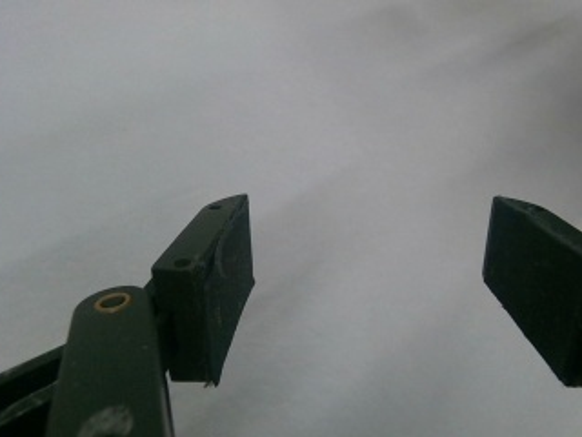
Question: Is the spot at (524, 117) nearer the camera than the spot at (191, 328) is? (Y/N)
Answer: N.

Question: Which of the spot at (521, 268) and the spot at (390, 394) is the camera farther from?
Answer: spot at (390, 394)

Question: quick q: the spot at (331, 366) under 30 centimetres from the cam? (Y/N)
Answer: Y.

Question: Where along the depth axis is the spot at (206, 363), counting from the camera? Measure in cm. Round it. Digits only.
Answer: 7

Question: What is the distance between the camera and the spot at (164, 266)? Measure in cm. Round it. Digits only.
Answer: 7

